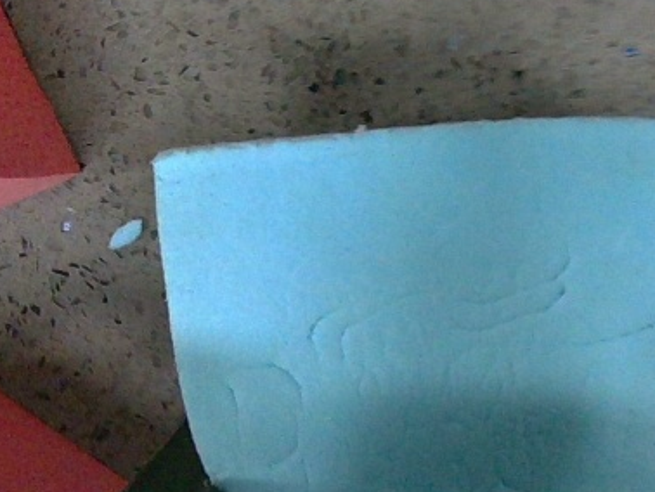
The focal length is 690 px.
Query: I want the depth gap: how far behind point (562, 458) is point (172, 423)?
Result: Approx. 3.1 inches.
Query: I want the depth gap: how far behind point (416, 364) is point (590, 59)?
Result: Approx. 2.6 inches.
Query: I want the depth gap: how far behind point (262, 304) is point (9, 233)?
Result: Approx. 2.9 inches.
